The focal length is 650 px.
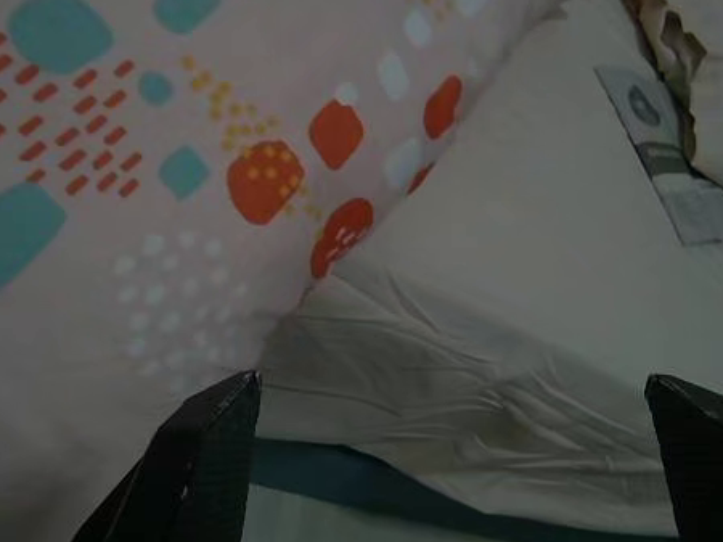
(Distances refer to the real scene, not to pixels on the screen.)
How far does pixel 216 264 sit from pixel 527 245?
0.301 metres

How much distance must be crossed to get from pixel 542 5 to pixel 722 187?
0.376m

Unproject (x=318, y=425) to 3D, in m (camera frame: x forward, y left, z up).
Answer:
(0.550, 0.036, -0.133)

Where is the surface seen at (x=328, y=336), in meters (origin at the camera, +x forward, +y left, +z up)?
(0.441, 0.022, -0.046)

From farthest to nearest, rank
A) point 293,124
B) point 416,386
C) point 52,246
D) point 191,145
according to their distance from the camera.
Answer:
1. point 416,386
2. point 293,124
3. point 191,145
4. point 52,246

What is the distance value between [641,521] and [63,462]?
1.934 feet

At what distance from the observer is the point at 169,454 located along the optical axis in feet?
0.274

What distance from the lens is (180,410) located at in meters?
0.097

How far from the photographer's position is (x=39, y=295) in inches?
9.17

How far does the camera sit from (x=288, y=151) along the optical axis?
0.284 meters

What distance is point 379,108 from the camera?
322 mm

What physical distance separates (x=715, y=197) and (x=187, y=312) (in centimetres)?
64.4

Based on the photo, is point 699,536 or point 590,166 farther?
point 590,166

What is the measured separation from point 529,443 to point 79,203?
425mm

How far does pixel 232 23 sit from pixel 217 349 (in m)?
0.136

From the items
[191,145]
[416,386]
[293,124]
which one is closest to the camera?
[191,145]

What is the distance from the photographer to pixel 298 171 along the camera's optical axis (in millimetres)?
287

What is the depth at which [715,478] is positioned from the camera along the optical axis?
8.4 cm

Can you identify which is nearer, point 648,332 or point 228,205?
point 228,205

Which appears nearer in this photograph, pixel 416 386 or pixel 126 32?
pixel 126 32

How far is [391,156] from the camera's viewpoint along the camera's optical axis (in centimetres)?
33.1

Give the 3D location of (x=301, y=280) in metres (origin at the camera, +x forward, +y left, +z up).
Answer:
(0.304, 0.028, -0.005)

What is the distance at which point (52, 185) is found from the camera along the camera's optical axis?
236 mm
